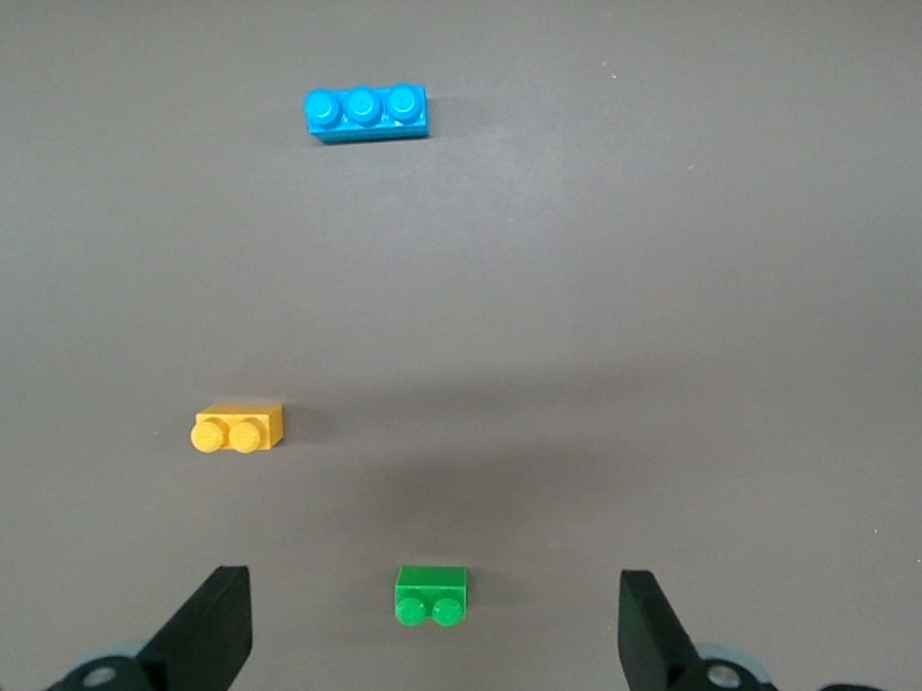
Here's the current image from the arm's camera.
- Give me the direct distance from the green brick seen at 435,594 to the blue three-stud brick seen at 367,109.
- 0.411 m
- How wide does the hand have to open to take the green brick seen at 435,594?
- 0.064 m
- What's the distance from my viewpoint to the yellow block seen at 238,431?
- 0.520 m
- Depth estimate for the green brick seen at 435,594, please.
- 0.551 m
